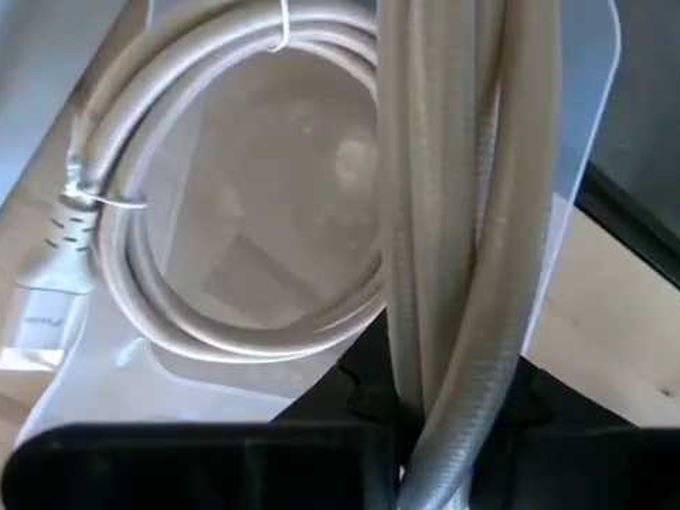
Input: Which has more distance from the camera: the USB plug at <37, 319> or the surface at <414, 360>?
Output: USB plug at <37, 319>
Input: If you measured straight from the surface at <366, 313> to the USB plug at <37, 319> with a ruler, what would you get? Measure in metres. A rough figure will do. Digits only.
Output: 0.11
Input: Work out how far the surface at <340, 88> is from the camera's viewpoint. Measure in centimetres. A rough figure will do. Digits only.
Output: 21
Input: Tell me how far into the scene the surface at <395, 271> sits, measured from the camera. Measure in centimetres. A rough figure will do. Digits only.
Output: 7
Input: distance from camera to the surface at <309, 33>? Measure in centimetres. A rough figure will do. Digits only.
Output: 14
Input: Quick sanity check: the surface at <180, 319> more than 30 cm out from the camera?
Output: nope
